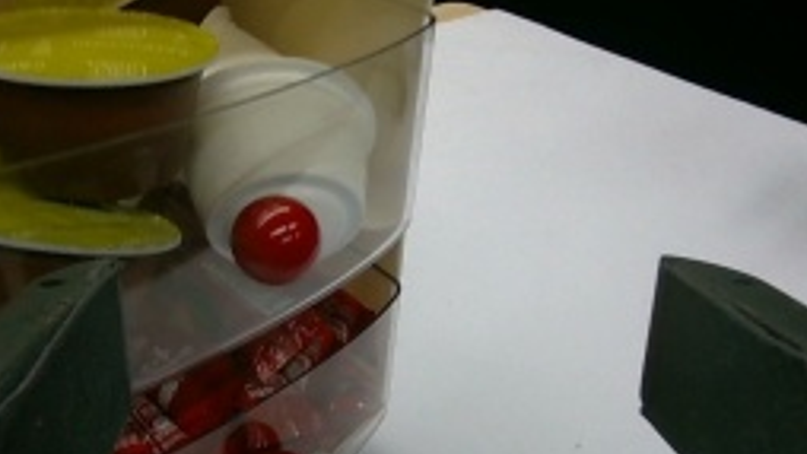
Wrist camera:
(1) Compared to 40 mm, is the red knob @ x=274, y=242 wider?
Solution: No.
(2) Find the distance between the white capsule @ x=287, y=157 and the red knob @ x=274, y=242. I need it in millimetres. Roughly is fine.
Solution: Roughly 26 mm.
